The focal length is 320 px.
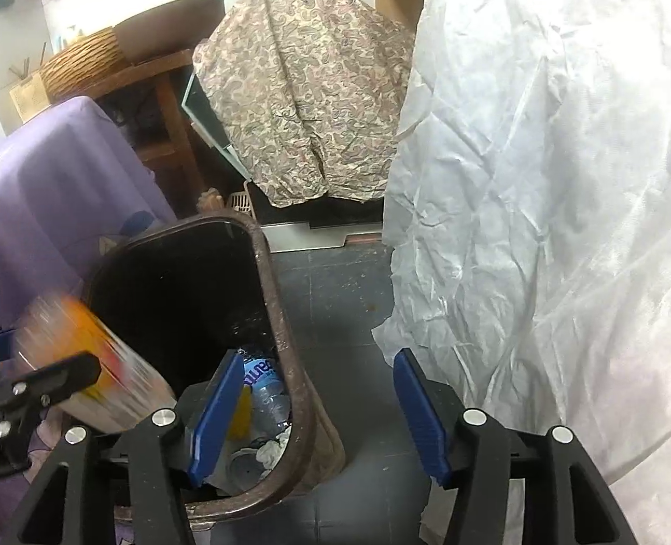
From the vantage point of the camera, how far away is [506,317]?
0.307 meters

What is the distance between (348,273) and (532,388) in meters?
0.787

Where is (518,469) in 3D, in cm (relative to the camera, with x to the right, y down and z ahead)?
(5.0, 5.2, 6.3)

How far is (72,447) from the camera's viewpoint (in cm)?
4.9

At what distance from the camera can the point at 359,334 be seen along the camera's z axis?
84.9cm

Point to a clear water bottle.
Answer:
(267, 380)

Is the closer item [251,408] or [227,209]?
[227,209]

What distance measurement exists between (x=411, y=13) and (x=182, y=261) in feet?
3.475

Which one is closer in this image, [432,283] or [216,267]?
[216,267]

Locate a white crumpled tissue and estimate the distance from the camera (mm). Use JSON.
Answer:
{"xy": [270, 452], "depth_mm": 356}

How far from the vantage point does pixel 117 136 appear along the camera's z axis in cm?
34.5

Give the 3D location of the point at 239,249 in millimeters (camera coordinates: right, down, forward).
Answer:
(-106, -26, 343)

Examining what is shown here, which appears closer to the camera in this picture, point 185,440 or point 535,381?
point 185,440

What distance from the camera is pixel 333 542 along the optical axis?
1.645 feet

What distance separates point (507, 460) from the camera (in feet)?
0.186

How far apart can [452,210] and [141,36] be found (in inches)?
28.14

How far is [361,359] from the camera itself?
2.630 feet

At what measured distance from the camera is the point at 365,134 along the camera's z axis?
65.2cm

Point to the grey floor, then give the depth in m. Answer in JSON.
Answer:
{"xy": [345, 312], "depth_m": 0.897}

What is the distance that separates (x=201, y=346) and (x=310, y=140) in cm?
48.3
